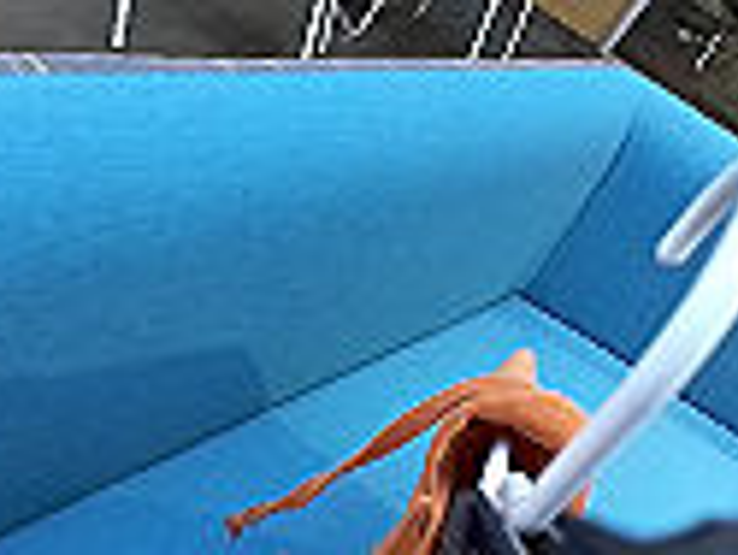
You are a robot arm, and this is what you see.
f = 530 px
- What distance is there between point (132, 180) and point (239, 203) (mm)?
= 67
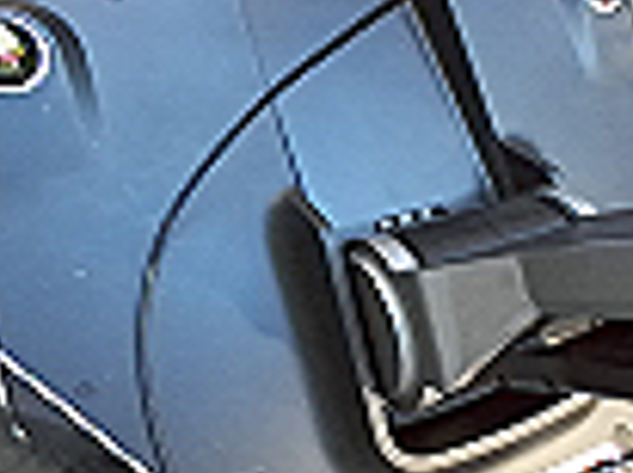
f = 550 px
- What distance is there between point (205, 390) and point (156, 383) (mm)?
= 33
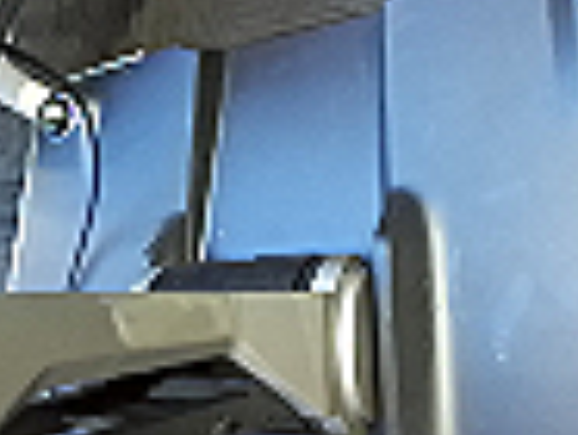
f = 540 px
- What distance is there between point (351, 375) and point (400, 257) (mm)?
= 107
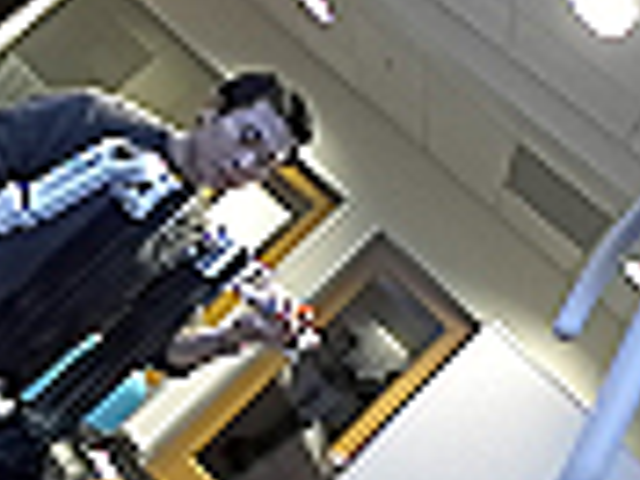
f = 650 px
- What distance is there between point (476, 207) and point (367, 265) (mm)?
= 814
